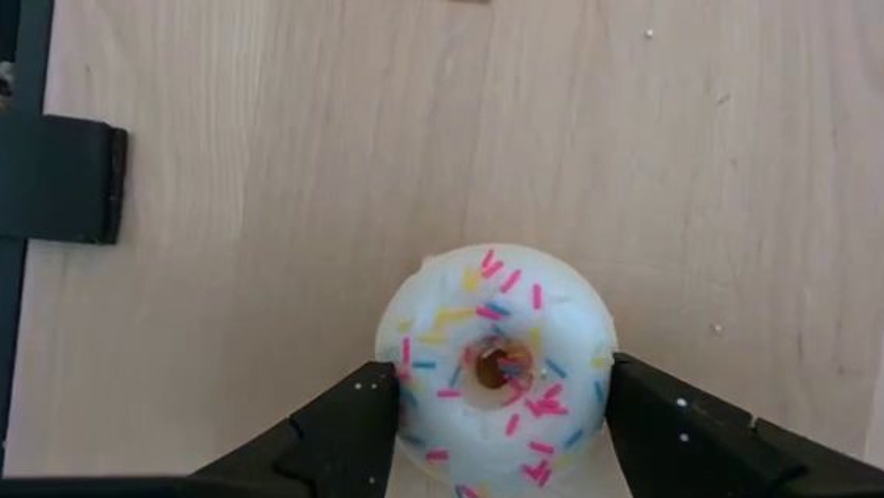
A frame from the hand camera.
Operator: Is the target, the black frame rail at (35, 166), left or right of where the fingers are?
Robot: My answer: left.
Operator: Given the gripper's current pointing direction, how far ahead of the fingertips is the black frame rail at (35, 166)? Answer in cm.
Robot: 0.8 centimeters or so.
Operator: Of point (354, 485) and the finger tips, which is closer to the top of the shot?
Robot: The finger tips are closer to the top edge than point (354, 485).
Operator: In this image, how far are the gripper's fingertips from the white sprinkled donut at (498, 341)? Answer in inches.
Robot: 0.6 inches, roughly.
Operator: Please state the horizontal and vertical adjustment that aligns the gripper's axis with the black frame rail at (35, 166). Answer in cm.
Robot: Go 9.5 centimeters to the left and 4.3 centimeters up.
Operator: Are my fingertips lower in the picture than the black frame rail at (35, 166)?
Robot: Yes.
